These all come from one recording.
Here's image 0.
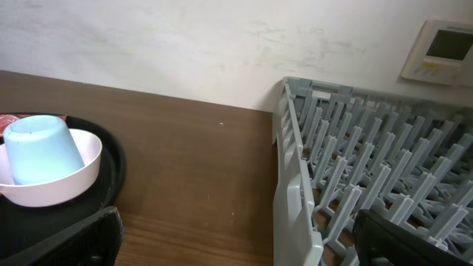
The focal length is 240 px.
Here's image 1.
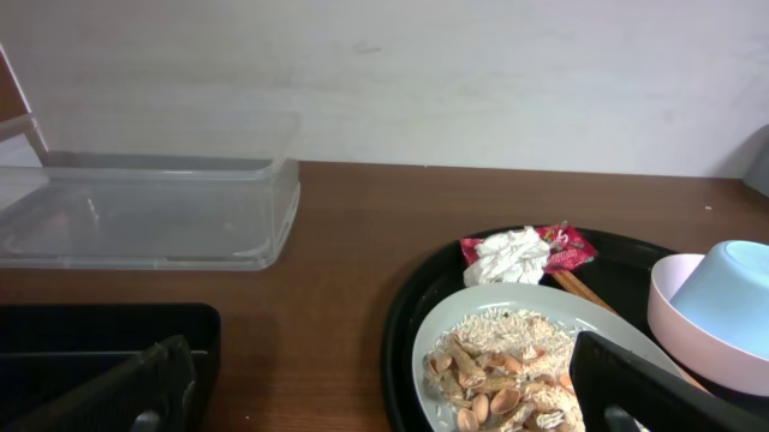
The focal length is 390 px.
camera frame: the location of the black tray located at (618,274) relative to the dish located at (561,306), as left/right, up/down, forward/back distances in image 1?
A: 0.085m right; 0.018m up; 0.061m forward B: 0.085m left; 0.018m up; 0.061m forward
A

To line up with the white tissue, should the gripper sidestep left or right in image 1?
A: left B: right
B

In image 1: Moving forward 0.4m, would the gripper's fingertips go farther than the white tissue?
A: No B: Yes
B

